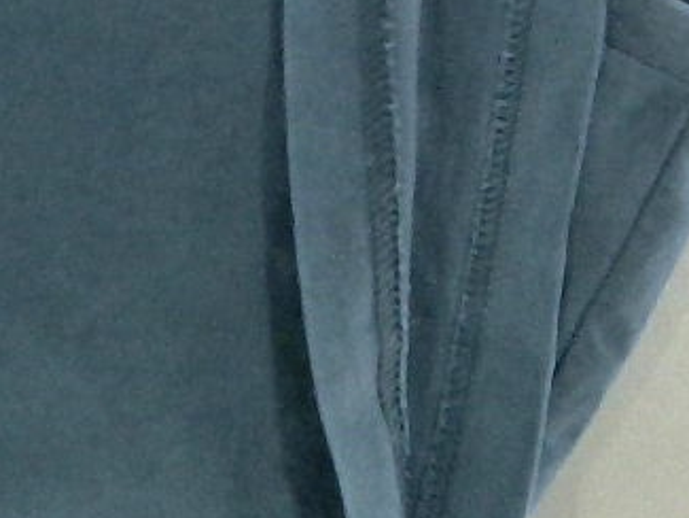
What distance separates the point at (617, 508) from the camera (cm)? It's 22.3 centimetres away.
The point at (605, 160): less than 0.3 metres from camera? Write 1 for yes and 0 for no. 1
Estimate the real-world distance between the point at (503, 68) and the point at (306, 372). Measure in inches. Roughly 3.0 inches in a straight line.
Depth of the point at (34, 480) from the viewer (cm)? About 19.0 centimetres from the camera.
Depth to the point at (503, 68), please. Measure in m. Approximately 0.208 metres.
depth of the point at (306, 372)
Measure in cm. The camera is 20.2 centimetres from the point at (306, 372).
